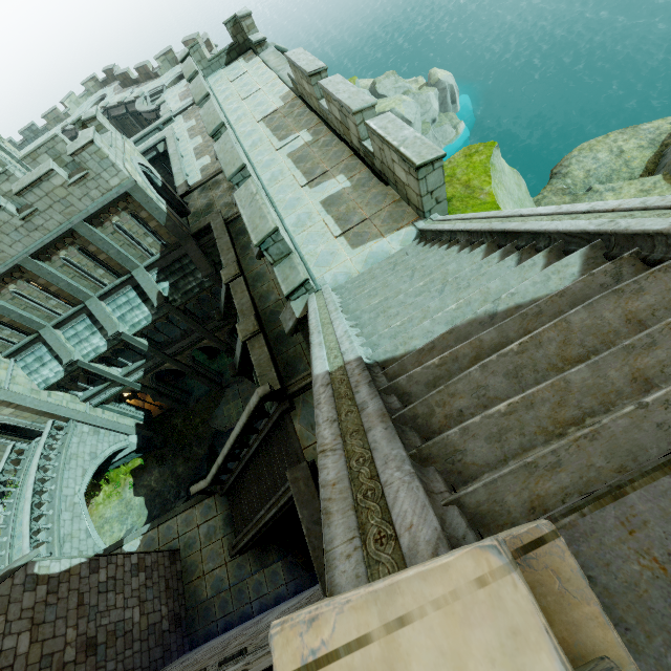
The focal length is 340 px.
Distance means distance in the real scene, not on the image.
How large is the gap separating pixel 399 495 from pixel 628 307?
1918 mm

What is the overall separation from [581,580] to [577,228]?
3.11 meters

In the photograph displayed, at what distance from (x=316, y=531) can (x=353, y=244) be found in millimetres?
7466

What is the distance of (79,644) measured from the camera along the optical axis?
33.0 feet

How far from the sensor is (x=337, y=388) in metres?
2.98

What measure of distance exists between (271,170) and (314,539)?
35.6ft

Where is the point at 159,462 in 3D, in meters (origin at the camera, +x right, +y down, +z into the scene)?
(-13.22, 9.59, 25.25)

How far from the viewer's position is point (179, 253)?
18828 millimetres

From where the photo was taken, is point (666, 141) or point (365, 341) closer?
point (365, 341)

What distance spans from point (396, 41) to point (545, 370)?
8723 cm

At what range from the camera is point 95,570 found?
11547 mm

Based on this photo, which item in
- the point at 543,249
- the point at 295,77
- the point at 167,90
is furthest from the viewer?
the point at 167,90

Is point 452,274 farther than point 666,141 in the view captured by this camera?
No

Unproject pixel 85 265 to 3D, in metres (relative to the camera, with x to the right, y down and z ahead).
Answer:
(-12.98, -3.62, 17.42)

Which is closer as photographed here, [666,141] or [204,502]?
[666,141]

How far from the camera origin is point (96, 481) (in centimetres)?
2527

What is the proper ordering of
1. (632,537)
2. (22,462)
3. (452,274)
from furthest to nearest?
1. (22,462)
2. (452,274)
3. (632,537)

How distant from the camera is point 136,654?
11.3 meters

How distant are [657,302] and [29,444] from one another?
30079 millimetres

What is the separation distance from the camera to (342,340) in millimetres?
3857

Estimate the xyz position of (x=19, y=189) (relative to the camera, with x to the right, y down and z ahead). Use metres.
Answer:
(-13.08, -6.05, 13.88)

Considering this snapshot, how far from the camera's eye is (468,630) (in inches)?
31.9

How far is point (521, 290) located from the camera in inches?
115
